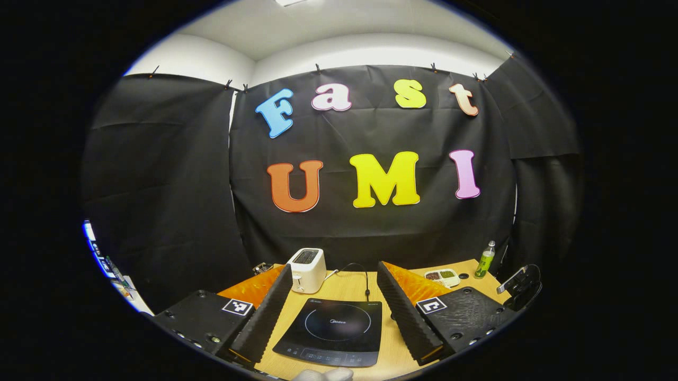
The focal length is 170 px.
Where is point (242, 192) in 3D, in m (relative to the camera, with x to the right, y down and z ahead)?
(-0.562, -0.011, 0.886)

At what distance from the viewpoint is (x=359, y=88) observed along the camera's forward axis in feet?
2.581

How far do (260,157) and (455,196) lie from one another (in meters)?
1.094

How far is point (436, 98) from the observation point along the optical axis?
71.9cm

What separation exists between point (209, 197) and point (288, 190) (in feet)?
1.485

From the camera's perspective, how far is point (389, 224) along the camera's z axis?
0.802 meters

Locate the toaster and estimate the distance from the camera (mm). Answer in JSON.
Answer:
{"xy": [306, 270], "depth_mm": 548}

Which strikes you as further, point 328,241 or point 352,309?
point 328,241

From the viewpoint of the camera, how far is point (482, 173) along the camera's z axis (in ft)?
2.197

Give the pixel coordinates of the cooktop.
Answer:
(331, 330)

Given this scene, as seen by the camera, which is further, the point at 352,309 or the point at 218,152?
the point at 218,152

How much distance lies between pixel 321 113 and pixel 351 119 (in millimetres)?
171

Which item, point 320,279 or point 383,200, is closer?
point 320,279

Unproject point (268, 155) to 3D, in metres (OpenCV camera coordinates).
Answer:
(-0.386, -0.246, 0.872)

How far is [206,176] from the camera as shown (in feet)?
2.314

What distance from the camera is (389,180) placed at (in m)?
0.801

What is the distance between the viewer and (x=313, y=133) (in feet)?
2.752

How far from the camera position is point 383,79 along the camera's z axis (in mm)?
761

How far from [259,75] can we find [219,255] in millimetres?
1612
